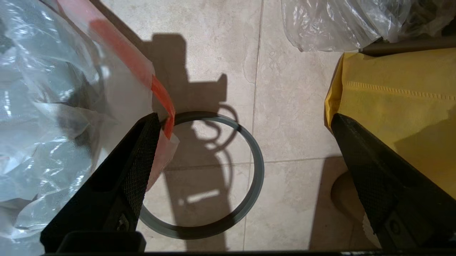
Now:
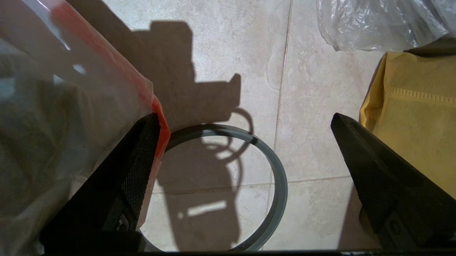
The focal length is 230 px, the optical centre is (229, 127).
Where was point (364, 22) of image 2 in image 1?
[318, 29]
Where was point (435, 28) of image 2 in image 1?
[370, 33]
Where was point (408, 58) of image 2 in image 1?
[358, 57]
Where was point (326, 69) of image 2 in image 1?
[293, 66]
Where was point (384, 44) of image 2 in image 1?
[338, 46]
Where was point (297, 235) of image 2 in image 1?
[276, 210]
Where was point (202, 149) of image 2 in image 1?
[192, 132]
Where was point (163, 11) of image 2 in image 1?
[159, 21]
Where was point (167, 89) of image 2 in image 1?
[163, 82]
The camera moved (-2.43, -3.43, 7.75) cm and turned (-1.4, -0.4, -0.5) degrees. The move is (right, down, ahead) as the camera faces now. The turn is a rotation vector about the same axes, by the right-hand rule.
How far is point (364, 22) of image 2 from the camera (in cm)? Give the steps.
Match in image 1: (318, 29)
Lens distortion: small
Corrected for the turn = (318, 29) rotated by (1.4, 0.4, 0.5) degrees = (322, 23)
Shift in x = 322 − 364 = -42 px
Pixels from centre = 322 − 229 = 93 px
Depth = (focal length × move right − pixels from centre × move ahead) / shift = (230 × (-2.43) − 93 × 7.75) / (-42) = (-558.9 − 720.75) / (-42) = -1279.65 / (-42) = 30.5 cm
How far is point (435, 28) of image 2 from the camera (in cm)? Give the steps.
Match in image 1: (370, 33)
Lens distortion: small
Corrected for the turn = (370, 33) rotated by (1.4, 0.4, 0.5) degrees = (375, 27)
Shift in x = 375 − 435 = -60 px
Pixels from centre = 375 − 229 = 146 px
Depth = (focal length × move right − pixels from centre × move ahead) / shift = (230 × (-2.43) − 146 × 7.75) / (-60) = (-558.9 − 1131.5) / (-60) = -1690.4 / (-60) = 28.2 cm
